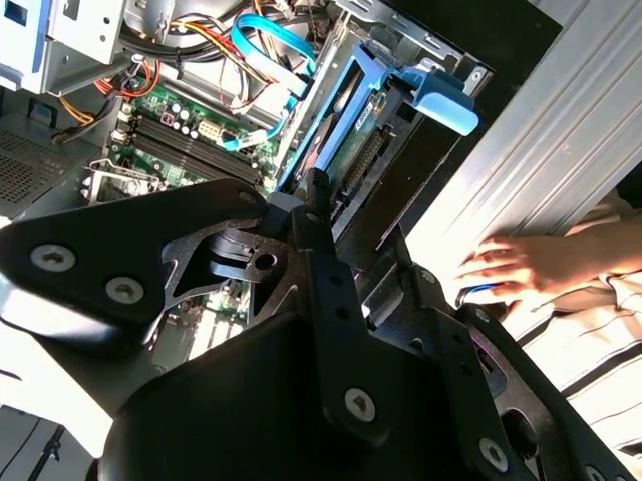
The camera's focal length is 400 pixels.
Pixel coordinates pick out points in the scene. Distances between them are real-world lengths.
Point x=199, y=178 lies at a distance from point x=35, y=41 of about 0.216 m.
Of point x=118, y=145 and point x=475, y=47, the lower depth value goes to point x=475, y=47.
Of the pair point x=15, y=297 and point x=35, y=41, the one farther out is point x=35, y=41.
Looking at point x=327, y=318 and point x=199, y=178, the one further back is point x=199, y=178.
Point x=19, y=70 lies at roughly 0.227 m from the camera.
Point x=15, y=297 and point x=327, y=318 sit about 0.053 m from each other.
